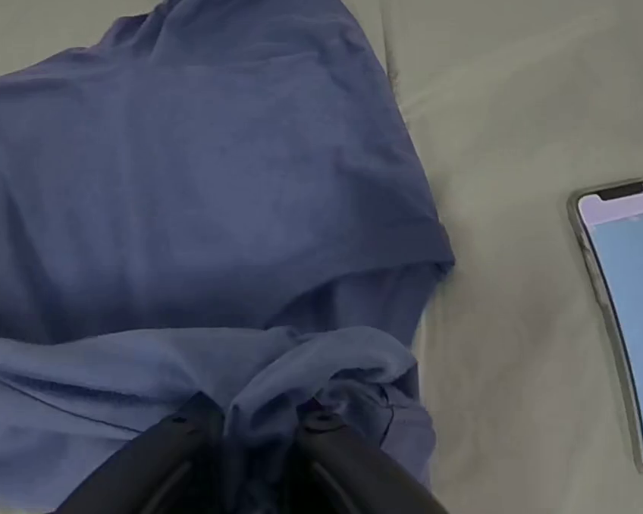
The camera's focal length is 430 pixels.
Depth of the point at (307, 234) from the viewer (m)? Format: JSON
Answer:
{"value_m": 0.212}
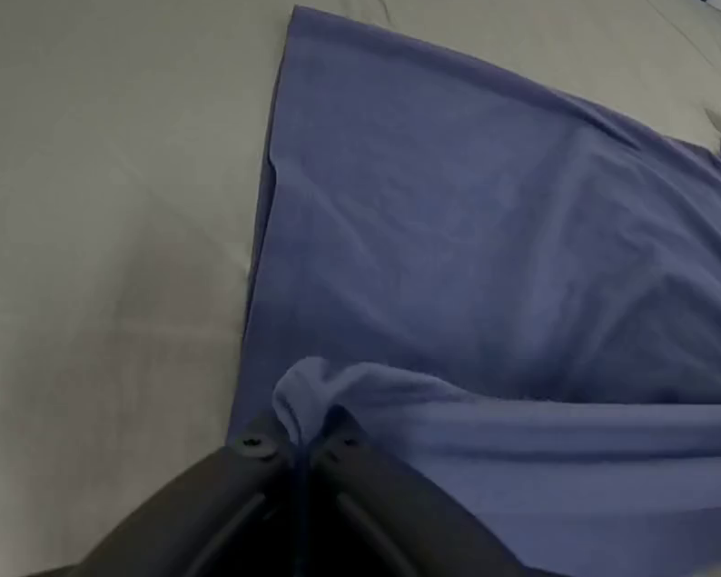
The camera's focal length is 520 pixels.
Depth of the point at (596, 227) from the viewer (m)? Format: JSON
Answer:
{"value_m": 0.328}
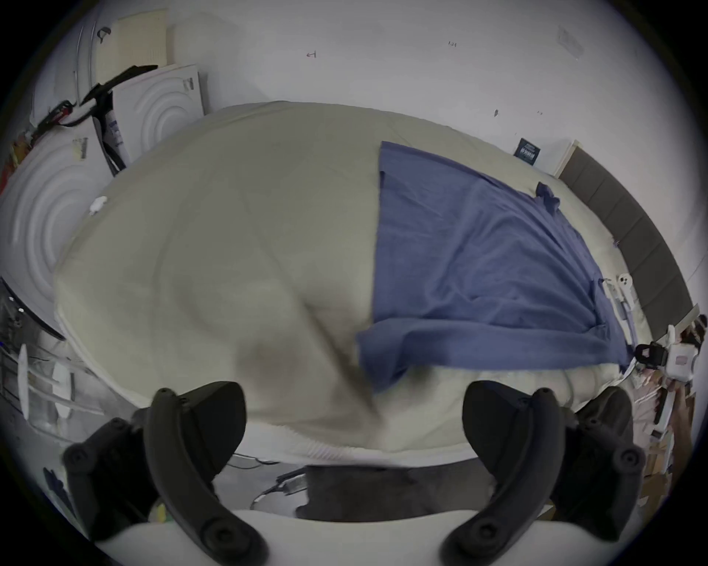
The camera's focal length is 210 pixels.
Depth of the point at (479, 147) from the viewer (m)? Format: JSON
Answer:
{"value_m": 0.575}
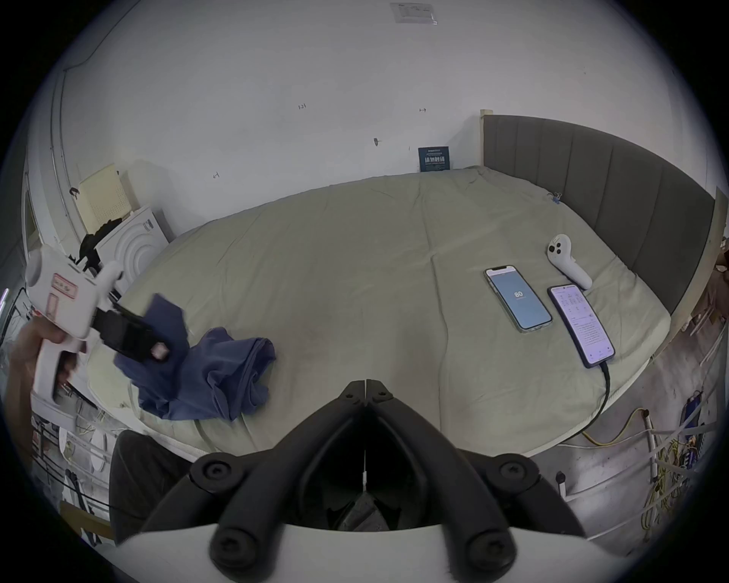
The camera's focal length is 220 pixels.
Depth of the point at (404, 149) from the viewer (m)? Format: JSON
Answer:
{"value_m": 1.002}
